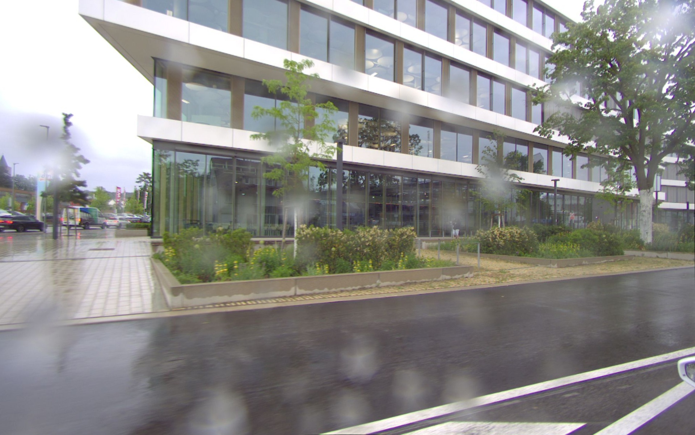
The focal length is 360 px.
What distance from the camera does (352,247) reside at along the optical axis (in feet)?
32.6

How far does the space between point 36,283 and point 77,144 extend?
20.7 metres

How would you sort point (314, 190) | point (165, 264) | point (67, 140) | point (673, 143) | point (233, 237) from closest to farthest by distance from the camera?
point (165, 264) → point (233, 237) → point (673, 143) → point (67, 140) → point (314, 190)

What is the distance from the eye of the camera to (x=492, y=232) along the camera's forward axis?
14980 millimetres

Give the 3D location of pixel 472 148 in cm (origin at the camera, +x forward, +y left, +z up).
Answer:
(3189, -1093, 618)

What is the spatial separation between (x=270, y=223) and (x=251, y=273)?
5248 cm

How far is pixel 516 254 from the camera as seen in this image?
13.0 metres

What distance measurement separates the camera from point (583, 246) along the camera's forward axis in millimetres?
13878

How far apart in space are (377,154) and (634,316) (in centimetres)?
1783

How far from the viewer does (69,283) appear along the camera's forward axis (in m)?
6.90

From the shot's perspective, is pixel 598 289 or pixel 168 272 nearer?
pixel 168 272

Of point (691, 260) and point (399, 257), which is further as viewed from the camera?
point (691, 260)

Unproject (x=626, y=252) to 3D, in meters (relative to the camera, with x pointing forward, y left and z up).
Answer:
(15.01, -11.65, -1.32)

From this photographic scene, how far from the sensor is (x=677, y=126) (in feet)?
57.2

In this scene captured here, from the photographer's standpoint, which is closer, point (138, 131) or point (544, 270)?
point (544, 270)

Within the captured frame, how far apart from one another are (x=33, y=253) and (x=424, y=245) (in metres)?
14.5

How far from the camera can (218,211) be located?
5377cm

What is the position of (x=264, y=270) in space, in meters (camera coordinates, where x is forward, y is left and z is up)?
(8.28, 1.98, -1.12)

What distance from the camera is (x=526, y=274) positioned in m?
9.68

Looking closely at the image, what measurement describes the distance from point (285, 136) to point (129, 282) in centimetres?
627

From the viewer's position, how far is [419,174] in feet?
95.3

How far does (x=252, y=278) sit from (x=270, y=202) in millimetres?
52893

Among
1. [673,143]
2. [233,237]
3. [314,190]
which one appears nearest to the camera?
[233,237]
